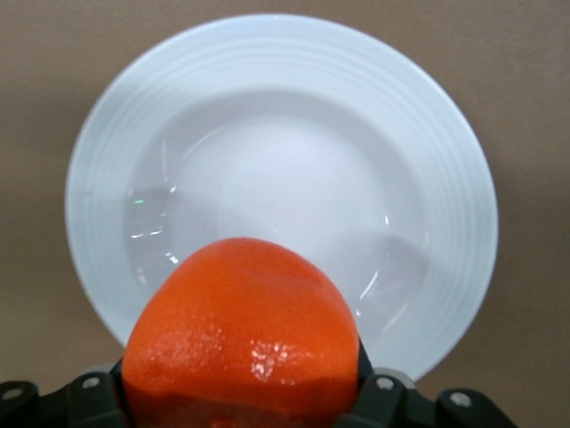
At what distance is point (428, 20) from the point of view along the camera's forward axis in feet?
0.607

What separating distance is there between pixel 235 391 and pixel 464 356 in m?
0.192

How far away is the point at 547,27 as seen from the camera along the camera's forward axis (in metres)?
0.180

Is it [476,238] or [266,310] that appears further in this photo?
[476,238]

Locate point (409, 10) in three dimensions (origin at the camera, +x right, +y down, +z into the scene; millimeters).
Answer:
(60, -97, 184)

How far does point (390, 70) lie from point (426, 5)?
0.152ft

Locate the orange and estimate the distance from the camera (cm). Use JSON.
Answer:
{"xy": [243, 345], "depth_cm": 10.5}

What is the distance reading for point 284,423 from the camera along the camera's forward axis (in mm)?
104

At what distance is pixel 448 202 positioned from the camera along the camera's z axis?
0.608 feet

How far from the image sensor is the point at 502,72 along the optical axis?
0.189 m

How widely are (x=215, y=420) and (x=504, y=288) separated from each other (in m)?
0.190

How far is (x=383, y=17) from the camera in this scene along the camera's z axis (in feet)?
0.613

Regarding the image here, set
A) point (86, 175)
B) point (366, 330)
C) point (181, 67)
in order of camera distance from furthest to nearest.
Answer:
point (366, 330) → point (86, 175) → point (181, 67)

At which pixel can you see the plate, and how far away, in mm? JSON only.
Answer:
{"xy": [435, 154], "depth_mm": 178}

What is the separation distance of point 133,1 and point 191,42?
0.189ft

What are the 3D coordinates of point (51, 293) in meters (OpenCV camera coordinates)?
(-0.161, 0.055, 0.264)

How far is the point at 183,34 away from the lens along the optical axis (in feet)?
0.550

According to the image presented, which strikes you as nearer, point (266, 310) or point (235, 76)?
point (266, 310)

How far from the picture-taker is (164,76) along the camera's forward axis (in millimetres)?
177
